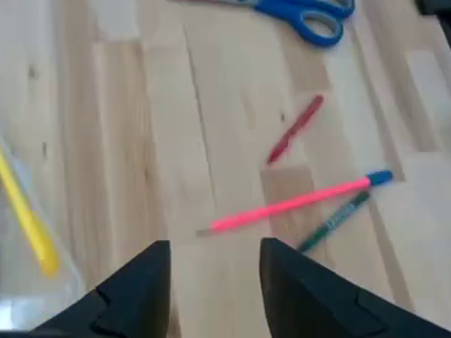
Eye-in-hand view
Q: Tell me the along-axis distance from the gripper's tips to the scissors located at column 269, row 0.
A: approx. 34.3 centimetres
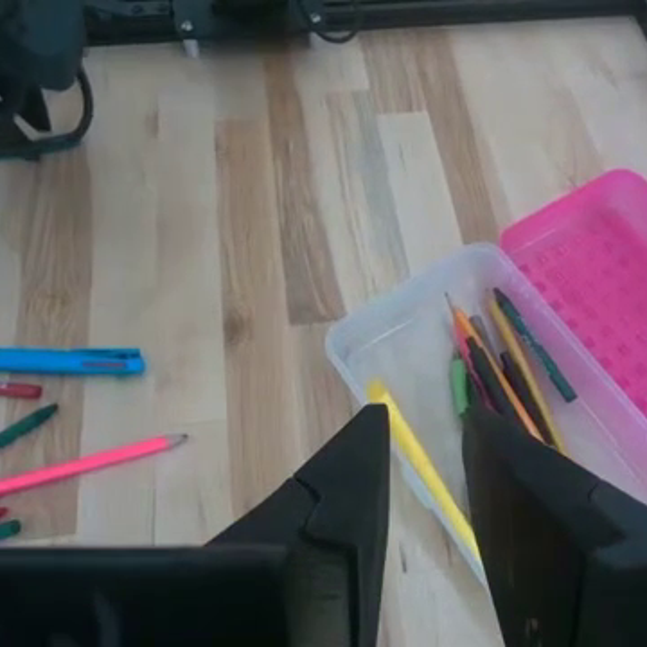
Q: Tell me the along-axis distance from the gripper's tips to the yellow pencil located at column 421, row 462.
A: approx. 19.6 centimetres
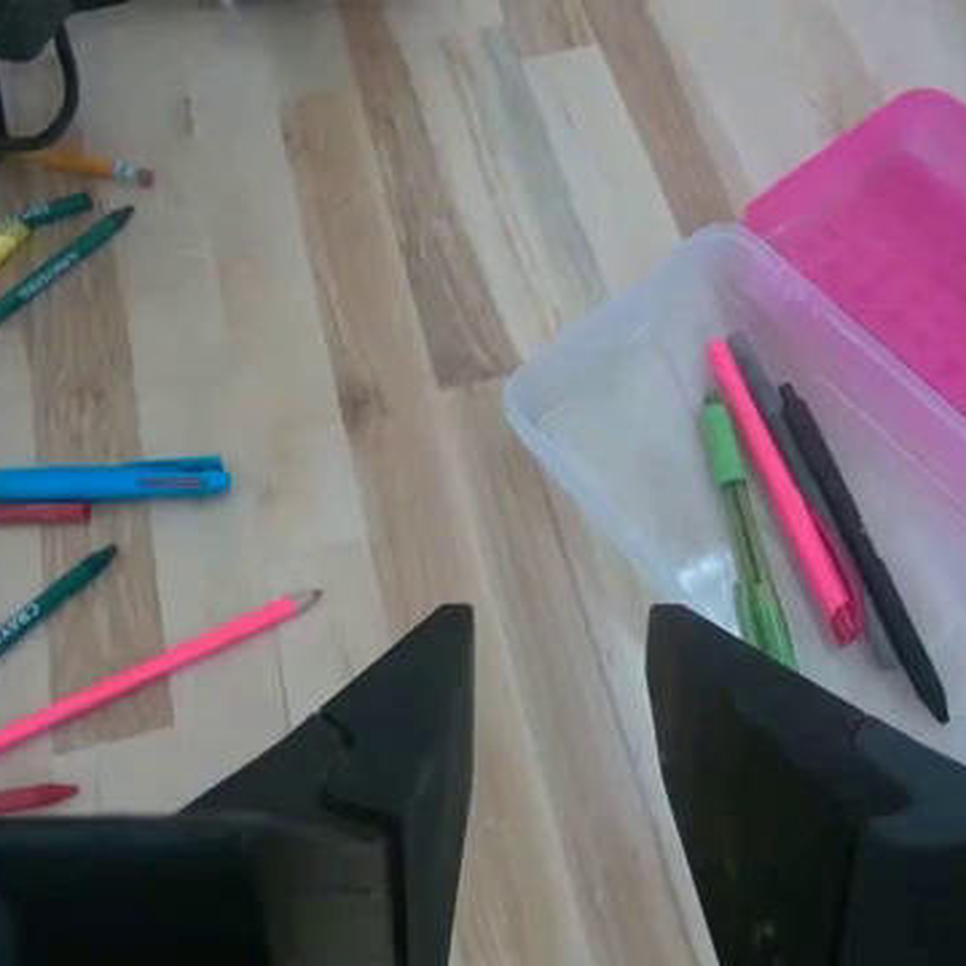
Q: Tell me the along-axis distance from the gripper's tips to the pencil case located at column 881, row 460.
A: approx. 24.8 centimetres
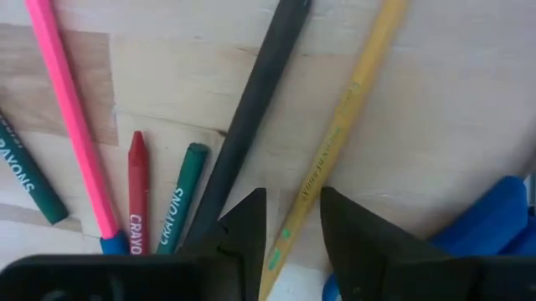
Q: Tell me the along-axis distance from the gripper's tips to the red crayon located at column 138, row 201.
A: approx. 1.0 centimetres
